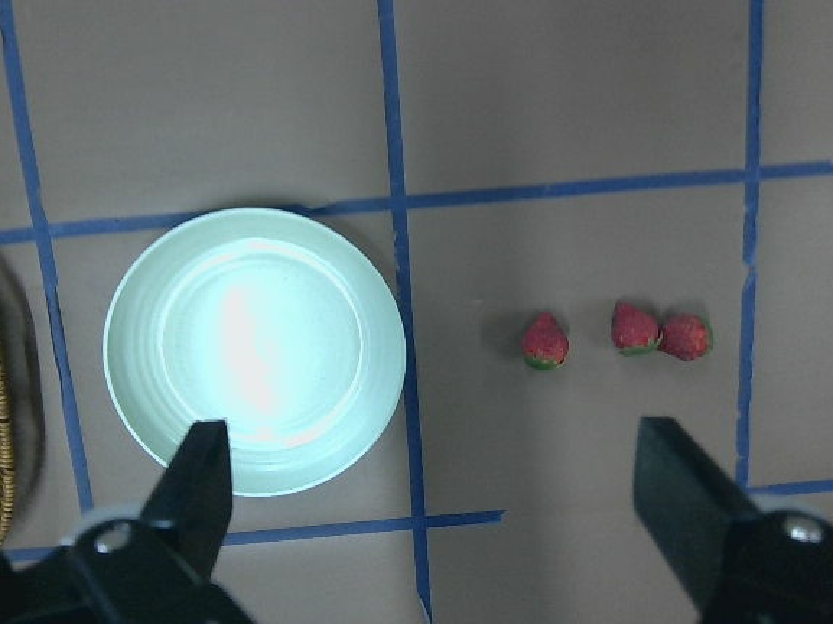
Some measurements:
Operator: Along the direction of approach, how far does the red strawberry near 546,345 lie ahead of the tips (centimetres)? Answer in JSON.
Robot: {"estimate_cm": 27.8}
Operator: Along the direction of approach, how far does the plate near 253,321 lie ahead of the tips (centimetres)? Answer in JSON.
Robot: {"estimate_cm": 29.0}
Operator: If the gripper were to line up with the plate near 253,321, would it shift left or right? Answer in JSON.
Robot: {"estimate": "left"}
